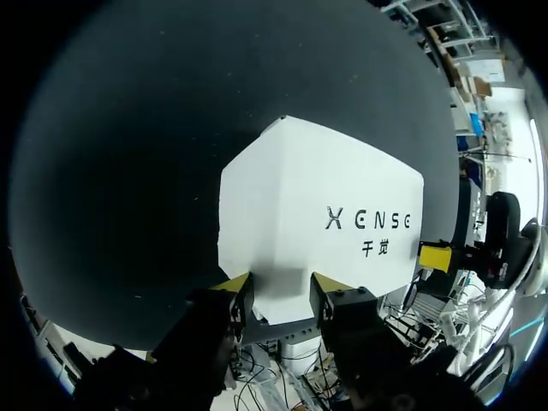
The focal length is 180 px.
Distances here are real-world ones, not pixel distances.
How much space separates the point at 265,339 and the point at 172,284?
0.12 m

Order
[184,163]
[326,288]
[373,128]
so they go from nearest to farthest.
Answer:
[326,288]
[184,163]
[373,128]

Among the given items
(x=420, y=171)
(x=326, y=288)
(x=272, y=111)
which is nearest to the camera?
(x=326, y=288)

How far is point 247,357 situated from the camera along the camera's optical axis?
78.2cm

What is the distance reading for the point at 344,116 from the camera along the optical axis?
167mm

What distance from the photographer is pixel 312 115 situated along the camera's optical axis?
0.15 metres

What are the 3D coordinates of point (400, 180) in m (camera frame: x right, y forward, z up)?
(0.118, 0.151, 0.032)

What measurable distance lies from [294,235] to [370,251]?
77 millimetres

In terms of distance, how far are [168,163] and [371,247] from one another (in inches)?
6.97

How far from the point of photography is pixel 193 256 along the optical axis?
129 millimetres

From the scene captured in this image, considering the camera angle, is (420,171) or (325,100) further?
(420,171)

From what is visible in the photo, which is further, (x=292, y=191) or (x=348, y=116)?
(x=348, y=116)

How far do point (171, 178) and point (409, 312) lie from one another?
2208 millimetres

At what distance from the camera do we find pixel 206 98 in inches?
4.55

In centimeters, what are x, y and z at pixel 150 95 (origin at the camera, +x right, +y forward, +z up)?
(-10.9, 9.5, 9.6)

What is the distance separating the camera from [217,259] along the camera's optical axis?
13.7cm

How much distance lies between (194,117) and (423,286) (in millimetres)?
1404

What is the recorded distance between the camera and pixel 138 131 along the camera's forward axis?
98 mm

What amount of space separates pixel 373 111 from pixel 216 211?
218mm

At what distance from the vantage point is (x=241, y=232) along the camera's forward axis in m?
0.12

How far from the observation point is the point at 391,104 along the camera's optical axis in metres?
0.20

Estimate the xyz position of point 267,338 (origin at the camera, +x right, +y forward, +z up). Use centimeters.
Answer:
(-1.6, 16.8, -14.4)
